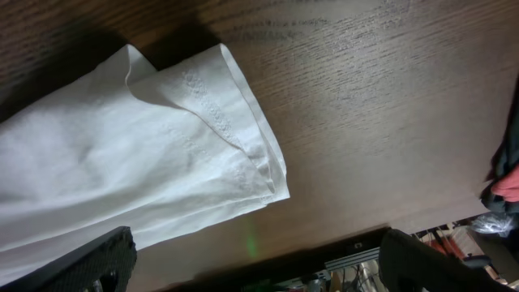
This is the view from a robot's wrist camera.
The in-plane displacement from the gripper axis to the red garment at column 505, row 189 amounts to 0.265 m right and 0.088 m down.
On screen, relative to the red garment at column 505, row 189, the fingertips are lower.
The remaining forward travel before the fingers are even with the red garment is 0.165 m.
